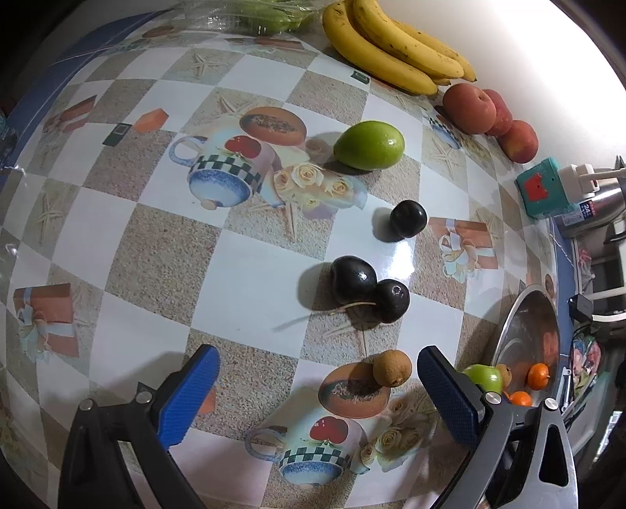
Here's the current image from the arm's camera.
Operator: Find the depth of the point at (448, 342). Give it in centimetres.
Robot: Close to 17.2 centimetres.
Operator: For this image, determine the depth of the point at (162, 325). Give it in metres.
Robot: It's about 0.118 metres away.
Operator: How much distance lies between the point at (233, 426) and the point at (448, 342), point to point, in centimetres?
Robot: It comes to 17.1 centimetres.
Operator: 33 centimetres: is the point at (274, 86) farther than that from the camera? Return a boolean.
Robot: false
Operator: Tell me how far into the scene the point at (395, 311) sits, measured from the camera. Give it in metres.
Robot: The point at (395, 311) sits about 0.141 metres away.
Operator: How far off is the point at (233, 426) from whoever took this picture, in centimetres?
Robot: About 11.9 centimetres from the camera.
